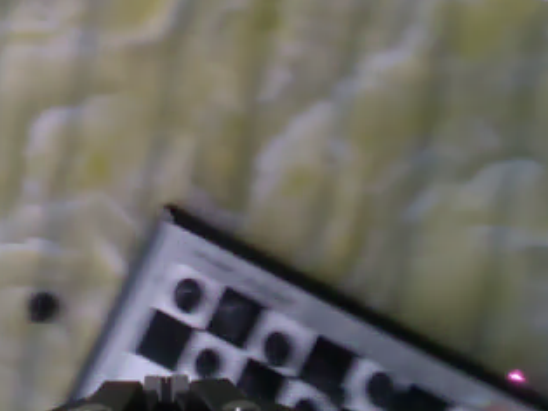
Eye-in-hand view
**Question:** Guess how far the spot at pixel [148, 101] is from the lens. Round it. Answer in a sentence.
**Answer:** I'd estimate 14in.

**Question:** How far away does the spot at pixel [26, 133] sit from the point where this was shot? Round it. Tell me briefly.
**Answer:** About 14in from the camera.

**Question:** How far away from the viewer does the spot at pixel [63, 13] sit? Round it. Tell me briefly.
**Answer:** Looks like 14in.

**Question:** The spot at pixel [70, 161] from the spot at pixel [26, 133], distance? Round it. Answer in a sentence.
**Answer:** I get 1in.

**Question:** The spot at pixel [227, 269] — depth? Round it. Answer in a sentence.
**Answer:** It's about 14in away.

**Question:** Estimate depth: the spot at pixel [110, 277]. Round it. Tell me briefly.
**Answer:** Roughly 14in from the viewpoint.

